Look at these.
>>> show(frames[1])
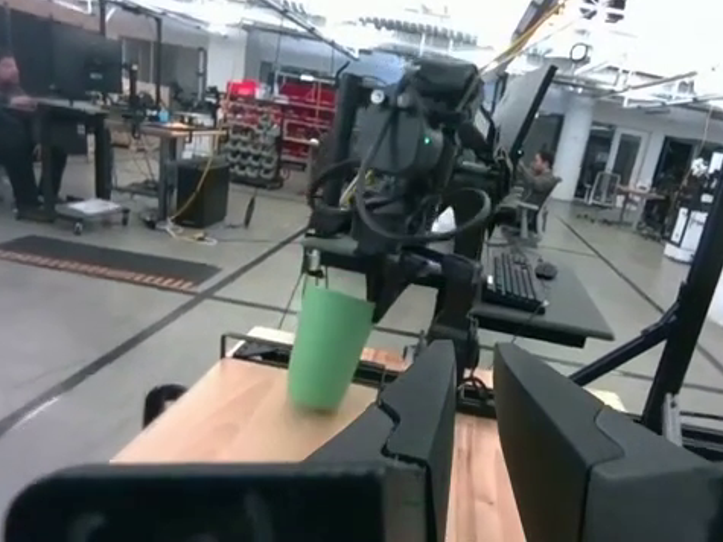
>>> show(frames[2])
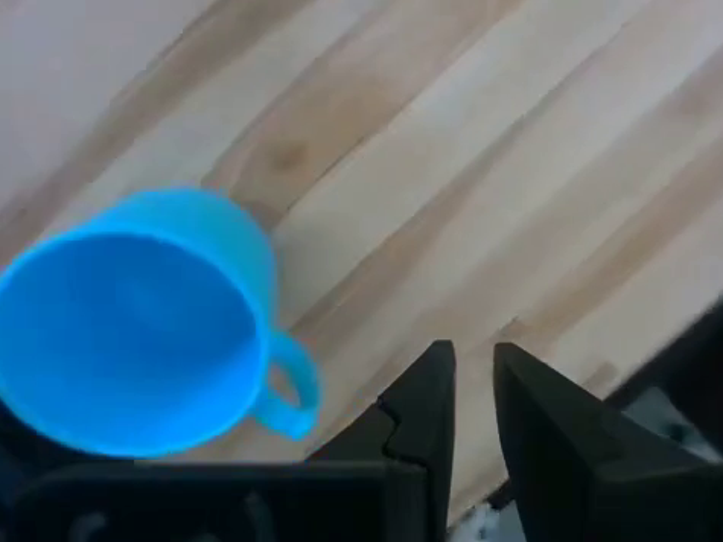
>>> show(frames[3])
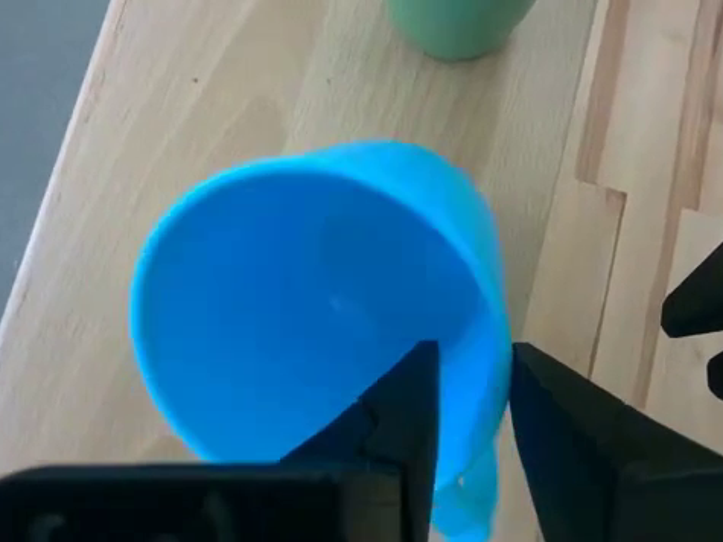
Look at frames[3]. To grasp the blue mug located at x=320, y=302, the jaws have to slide left.
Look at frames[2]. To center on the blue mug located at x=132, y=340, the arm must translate left.
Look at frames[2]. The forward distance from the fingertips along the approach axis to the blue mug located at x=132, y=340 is 11.1 centimetres.
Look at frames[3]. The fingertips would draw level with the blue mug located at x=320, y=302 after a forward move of 4.3 centimetres.
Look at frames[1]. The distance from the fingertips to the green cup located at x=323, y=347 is 42.9 centimetres.
